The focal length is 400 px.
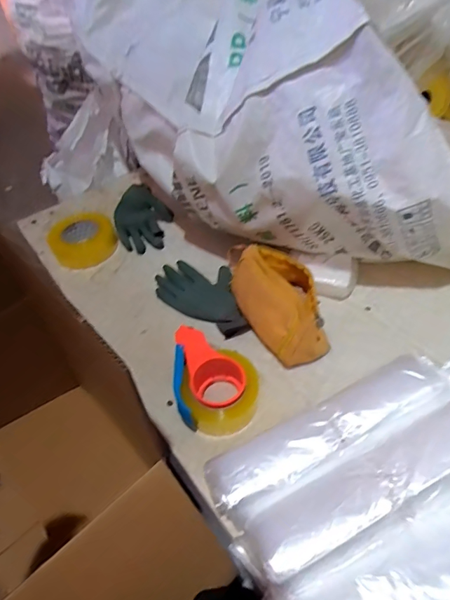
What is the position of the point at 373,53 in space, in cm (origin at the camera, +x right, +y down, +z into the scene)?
(19.9, -32.9, 53.9)

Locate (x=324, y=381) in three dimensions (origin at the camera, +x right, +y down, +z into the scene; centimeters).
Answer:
(15.3, 12.6, 62.1)

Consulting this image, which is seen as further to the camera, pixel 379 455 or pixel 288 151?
pixel 288 151

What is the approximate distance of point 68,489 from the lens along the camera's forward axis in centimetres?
93.6

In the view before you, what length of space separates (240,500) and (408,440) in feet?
0.703

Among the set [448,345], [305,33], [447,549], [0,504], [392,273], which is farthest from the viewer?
[0,504]

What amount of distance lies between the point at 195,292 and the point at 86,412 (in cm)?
39.9

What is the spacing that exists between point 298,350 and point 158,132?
1.743ft

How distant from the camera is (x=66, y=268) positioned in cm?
84.7

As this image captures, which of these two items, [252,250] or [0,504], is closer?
[252,250]

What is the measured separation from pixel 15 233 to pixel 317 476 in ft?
2.142

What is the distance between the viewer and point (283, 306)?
24.76 inches

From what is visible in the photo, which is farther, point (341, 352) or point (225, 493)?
point (341, 352)

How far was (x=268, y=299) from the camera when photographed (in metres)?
0.645

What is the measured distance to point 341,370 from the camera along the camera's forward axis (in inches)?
24.96

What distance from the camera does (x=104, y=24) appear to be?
922mm

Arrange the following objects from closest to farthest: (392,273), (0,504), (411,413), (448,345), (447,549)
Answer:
(447,549), (411,413), (448,345), (392,273), (0,504)

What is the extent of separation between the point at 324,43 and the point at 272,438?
0.539 m

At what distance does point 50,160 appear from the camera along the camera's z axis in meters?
1.038

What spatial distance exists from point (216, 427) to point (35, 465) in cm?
55.9

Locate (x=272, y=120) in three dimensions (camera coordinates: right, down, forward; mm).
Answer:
(73, -276, 621)

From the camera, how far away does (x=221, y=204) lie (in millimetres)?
703

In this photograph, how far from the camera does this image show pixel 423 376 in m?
0.564
